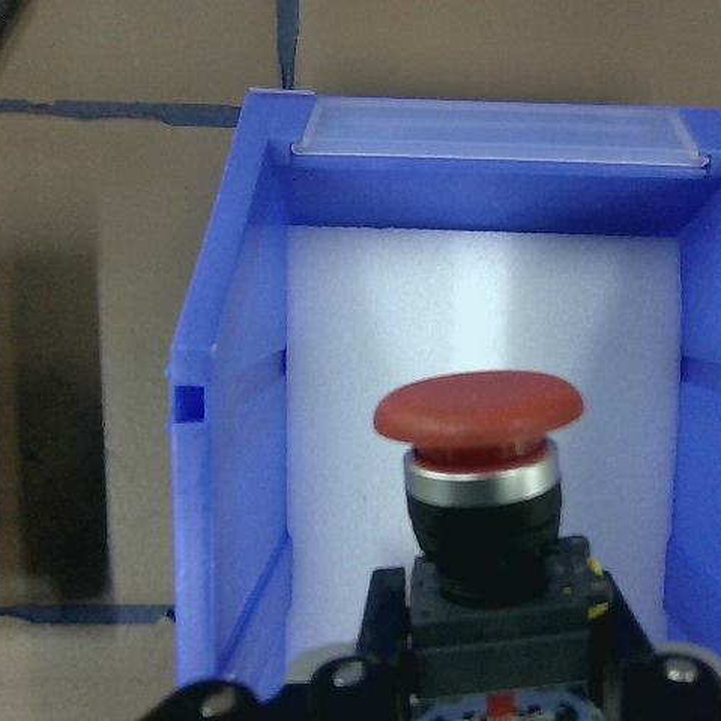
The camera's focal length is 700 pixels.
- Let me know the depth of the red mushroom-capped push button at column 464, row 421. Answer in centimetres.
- 14 cm
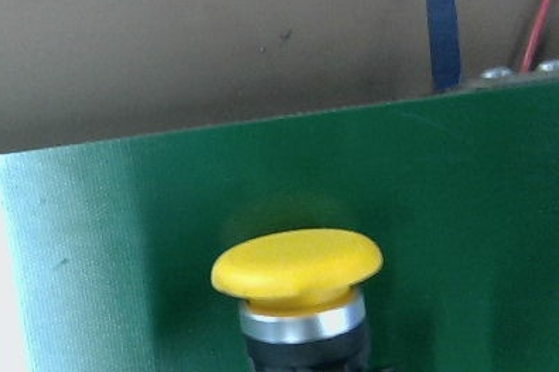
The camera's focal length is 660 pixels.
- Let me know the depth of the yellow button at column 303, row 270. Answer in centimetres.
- 15 cm
